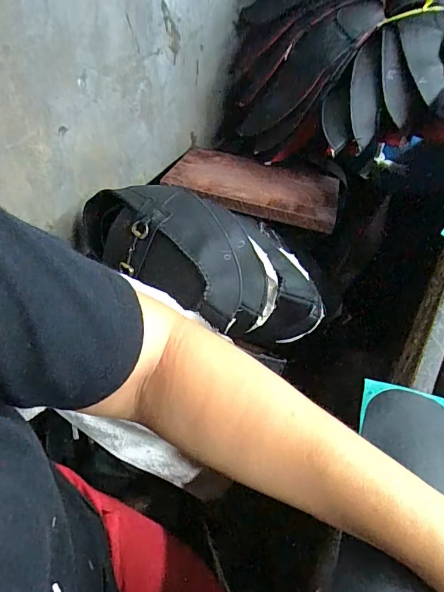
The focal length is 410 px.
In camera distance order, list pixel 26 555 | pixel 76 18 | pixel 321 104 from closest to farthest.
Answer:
pixel 26 555
pixel 76 18
pixel 321 104

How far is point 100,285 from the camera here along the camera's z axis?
22.6cm

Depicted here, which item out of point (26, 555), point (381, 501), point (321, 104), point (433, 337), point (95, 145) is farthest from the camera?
point (321, 104)

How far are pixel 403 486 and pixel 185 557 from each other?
33.0 cm

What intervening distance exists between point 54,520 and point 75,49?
48.5 cm

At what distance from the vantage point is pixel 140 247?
0.502m

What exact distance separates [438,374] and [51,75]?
51.0 cm

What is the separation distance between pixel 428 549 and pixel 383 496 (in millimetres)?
31

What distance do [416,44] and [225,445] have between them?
0.627 metres

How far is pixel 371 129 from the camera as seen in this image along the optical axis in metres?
0.582

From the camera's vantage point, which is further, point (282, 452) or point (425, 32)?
point (425, 32)

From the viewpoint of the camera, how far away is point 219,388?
0.251m

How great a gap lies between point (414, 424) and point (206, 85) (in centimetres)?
65.9

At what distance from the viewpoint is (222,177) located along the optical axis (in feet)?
2.196

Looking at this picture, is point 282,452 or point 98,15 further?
point 98,15

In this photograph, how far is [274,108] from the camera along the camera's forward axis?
2.263 ft

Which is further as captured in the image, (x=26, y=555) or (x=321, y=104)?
(x=321, y=104)

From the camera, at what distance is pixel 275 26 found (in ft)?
2.223

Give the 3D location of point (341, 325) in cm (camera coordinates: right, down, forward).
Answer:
(17.8, 4.4, 61.0)

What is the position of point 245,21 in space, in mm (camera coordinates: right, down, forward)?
(40, -466, 699)

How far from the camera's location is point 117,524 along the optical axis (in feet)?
1.380

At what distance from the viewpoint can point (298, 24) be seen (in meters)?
0.617

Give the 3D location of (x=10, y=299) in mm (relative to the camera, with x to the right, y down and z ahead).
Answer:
(-90, 2, 176)
